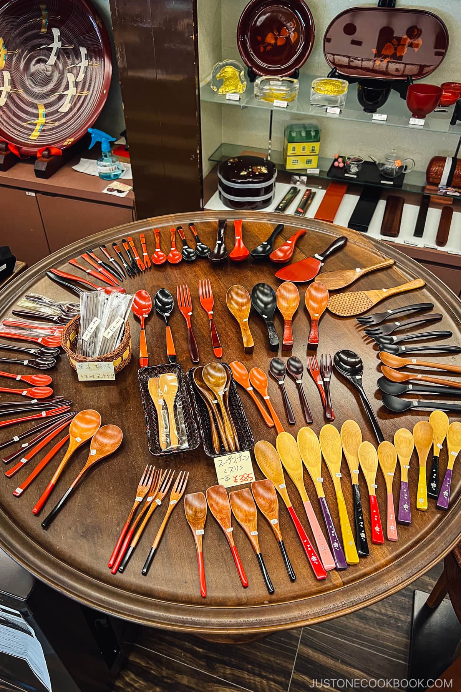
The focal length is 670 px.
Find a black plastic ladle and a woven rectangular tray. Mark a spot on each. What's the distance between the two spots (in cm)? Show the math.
Black plastic ladle: pixel (354, 378), depth ≈ 108.9 cm
Woven rectangular tray: pixel (153, 410), depth ≈ 103.4 cm
Offset in the image plane ≈ 32.3 cm
Depth offset = 108.9 - 103.4 = 5.5 cm
Total distance = √(offset in the image plane² + depth offset²) = √(32.3² + 5.5²) = 32.8 cm
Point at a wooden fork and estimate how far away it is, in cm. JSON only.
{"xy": [171, 507], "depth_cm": 93.2}
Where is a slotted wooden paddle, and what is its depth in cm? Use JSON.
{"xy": [366, 298], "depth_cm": 121.5}
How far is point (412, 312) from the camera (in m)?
1.194
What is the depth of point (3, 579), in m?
0.966
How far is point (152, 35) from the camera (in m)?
1.613
